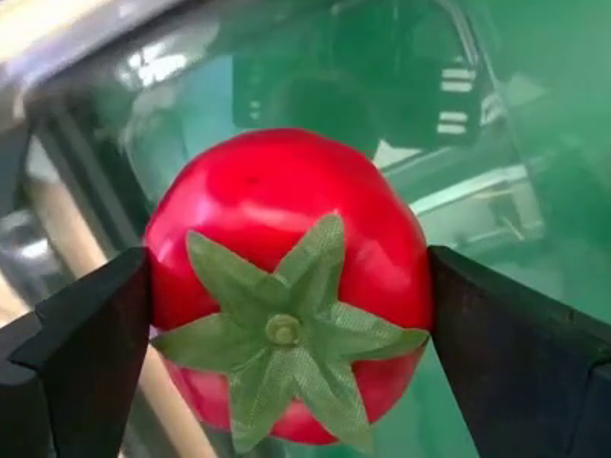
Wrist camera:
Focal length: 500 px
my fingertips and the small red tomato at x=284, y=275, less than 5 cm apart? Write 1 for yes and 0 for no.
=> 1
